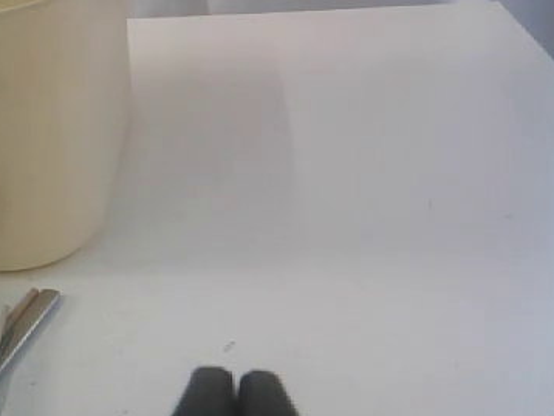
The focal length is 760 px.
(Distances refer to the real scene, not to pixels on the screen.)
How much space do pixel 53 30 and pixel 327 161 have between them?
0.201m

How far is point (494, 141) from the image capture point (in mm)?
484

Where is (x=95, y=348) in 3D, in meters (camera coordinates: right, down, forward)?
(-0.082, 0.064, 0.340)

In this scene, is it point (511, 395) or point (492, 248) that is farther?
point (492, 248)

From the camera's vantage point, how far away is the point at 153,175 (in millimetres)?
462

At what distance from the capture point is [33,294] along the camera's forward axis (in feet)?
1.196

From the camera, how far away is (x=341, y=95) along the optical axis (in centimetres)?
54.6

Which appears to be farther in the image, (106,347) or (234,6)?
(234,6)

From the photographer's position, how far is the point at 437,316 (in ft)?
1.164

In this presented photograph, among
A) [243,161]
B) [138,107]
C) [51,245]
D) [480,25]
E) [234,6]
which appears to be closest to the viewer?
[51,245]

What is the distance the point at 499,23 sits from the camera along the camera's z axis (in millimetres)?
642

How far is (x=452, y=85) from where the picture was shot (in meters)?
0.551

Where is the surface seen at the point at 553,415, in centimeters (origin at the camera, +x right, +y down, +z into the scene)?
(10.8, 8.2, 30.8)

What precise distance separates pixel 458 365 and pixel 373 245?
89mm

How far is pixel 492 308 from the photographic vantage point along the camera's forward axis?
1.175 feet

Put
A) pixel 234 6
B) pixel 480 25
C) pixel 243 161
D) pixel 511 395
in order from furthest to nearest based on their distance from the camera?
pixel 234 6
pixel 480 25
pixel 243 161
pixel 511 395

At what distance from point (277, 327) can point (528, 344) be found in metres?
0.109

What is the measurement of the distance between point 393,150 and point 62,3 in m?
0.232

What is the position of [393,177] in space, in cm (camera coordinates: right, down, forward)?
(6.9, -1.8, 45.4)

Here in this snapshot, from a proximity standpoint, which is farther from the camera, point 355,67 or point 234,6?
point 234,6

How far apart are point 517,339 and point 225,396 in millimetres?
265

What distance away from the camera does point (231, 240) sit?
0.406m

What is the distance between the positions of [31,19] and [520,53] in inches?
15.85
